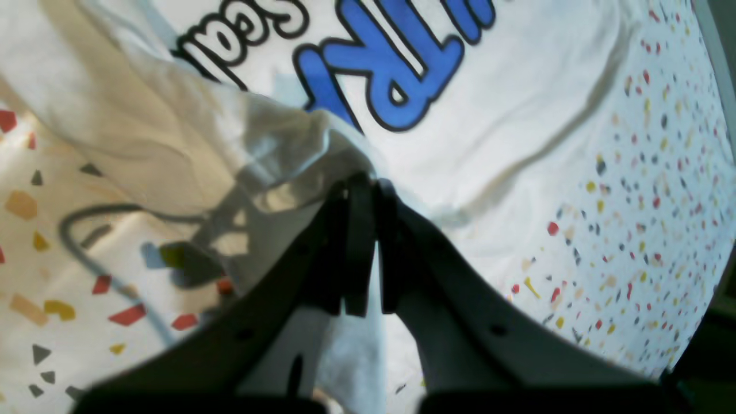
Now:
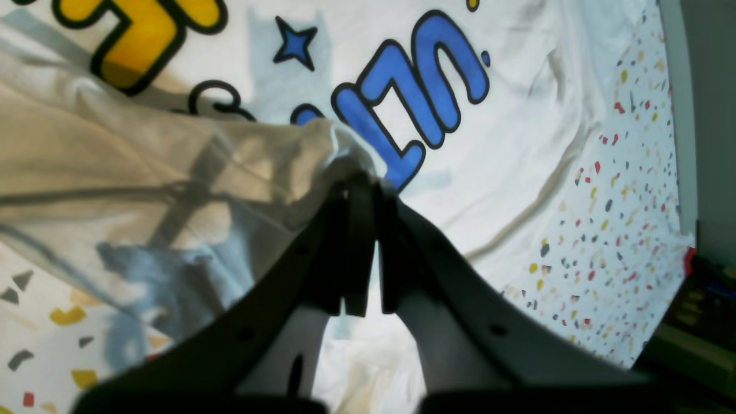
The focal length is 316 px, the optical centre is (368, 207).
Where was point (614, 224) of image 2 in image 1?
[673, 144]
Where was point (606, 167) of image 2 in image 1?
[654, 77]
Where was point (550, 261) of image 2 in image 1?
[608, 181]
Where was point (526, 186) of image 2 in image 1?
[573, 91]
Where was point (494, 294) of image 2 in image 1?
on the gripper
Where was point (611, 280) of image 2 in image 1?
[678, 210]
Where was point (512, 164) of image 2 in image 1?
[555, 66]
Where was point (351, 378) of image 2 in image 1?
hidden
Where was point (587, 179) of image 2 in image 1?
[638, 89]
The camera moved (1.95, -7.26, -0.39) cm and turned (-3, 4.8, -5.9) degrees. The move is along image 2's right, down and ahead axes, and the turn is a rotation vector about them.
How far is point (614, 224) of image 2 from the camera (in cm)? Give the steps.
Same point in image 1: (673, 144)
Lens distortion: small
Without the rotation = (673, 144) rotated by (3, -4.8, 5.9) degrees = (633, 160)
Disparity in y = 160 - 224 = -64 px
Pixels from centre = 160 - 207 = -47 px
Depth = (focal length × move down - pixels from centre × move ahead) / disparity = (316 × (-7.26) - (-47) × (-0.39)) / (-64) = (-2294.16 - 18.33) / (-64) = -2312.49 / (-64) = 36.1 cm
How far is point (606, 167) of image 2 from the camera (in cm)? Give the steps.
Same point in image 1: (654, 77)
Lens distortion: small
Without the rotation = (654, 77) rotated by (3, -4.8, 5.9) degrees = (626, 95)
Disparity in y = 95 - 167 = -72 px
Pixels from centre = 95 - 207 = -112 px
Depth = (focal length × move down - pixels from centre × move ahead) / disparity = (316 × (-7.26) - (-112) × (-0.39)) / (-72) = (-2294.16 - 43.68) / (-72) = -2337.84 / (-72) = 32.5 cm
